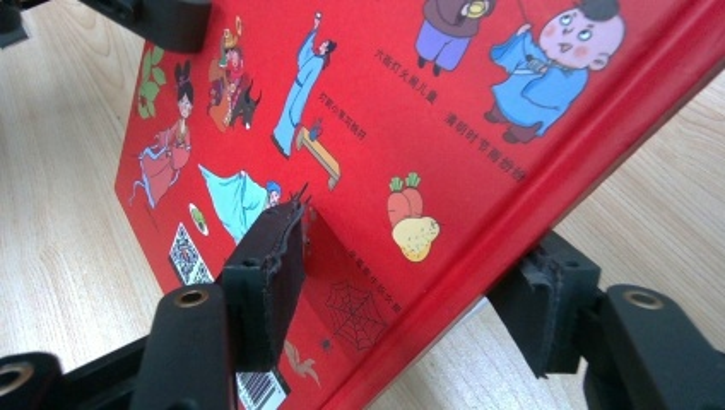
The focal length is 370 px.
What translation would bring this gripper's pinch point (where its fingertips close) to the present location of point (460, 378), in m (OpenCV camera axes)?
(0.034, 0.069, 0.049)

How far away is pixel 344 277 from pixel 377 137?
33 millimetres

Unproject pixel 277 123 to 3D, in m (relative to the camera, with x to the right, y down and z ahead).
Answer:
(-0.023, -0.022, 0.101)

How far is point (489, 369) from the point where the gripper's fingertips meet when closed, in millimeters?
95

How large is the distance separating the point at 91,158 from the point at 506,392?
0.869 feet

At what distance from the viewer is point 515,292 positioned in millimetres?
74

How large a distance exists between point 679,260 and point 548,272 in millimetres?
165

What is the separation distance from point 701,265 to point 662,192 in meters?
0.041

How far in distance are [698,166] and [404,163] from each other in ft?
0.708

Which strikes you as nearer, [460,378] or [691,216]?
[460,378]

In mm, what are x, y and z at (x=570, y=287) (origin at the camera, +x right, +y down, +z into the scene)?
(37, 15, 65)

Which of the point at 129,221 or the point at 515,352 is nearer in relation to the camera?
the point at 515,352

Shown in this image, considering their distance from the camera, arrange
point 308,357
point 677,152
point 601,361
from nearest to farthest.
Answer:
point 601,361
point 308,357
point 677,152

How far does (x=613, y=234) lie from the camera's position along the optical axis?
187 mm

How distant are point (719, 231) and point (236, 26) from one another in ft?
0.786

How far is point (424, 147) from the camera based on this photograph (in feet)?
0.241

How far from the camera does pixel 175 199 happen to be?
0.539 feet

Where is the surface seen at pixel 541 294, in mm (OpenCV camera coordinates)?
(33, 16, 67)

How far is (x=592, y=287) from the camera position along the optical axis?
6.5 cm

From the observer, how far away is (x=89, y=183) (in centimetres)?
22.1

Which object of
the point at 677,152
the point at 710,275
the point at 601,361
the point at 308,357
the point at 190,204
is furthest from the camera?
the point at 677,152

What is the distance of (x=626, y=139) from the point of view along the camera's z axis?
54 millimetres

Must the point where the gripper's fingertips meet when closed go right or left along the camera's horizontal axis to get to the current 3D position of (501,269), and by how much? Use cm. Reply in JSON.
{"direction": "right", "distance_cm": 1.7}

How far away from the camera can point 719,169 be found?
200 mm

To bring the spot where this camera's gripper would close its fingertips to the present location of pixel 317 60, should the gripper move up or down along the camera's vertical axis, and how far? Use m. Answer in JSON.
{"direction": "up", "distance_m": 0.042}

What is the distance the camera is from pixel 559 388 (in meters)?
0.156
